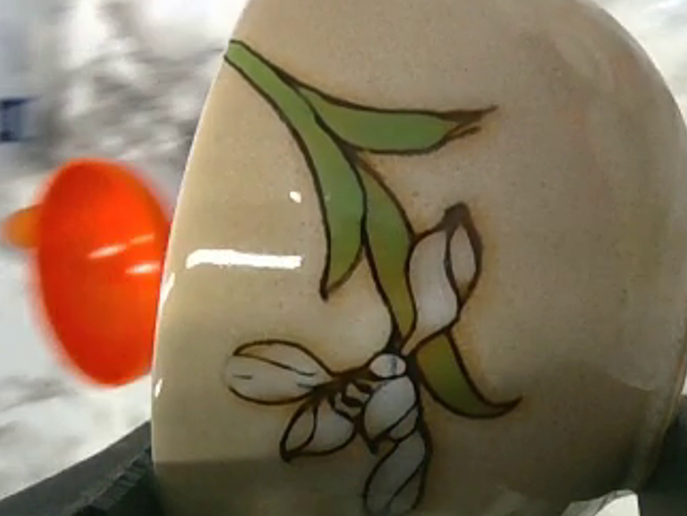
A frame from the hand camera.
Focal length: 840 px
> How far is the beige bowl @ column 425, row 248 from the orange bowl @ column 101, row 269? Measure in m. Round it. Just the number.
0.40
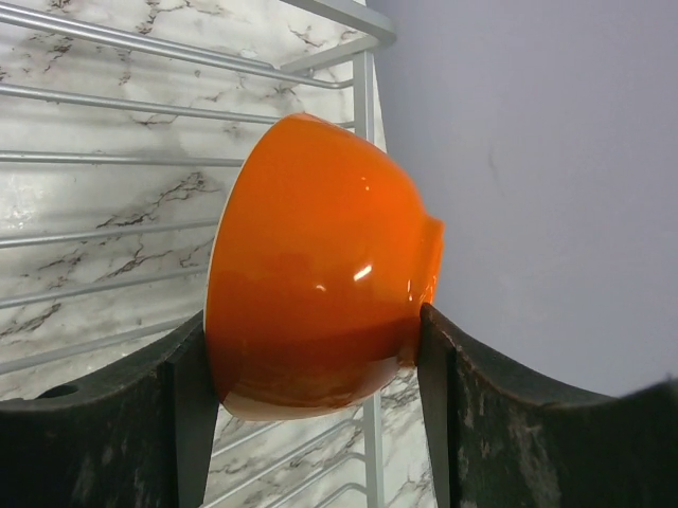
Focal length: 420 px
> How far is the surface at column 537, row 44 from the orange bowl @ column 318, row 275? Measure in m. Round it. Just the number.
0.28
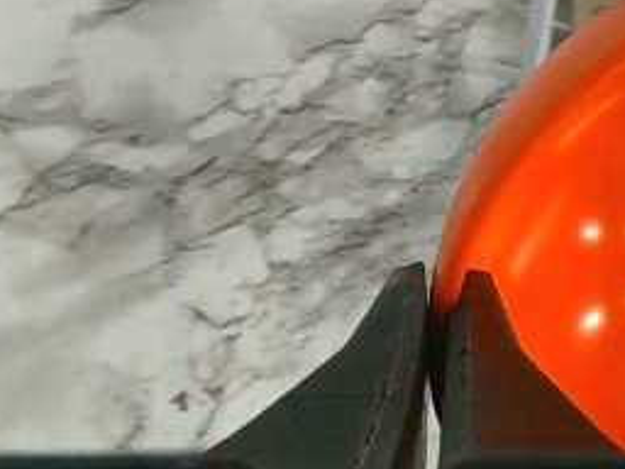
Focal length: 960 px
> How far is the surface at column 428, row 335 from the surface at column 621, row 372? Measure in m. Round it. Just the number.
0.07
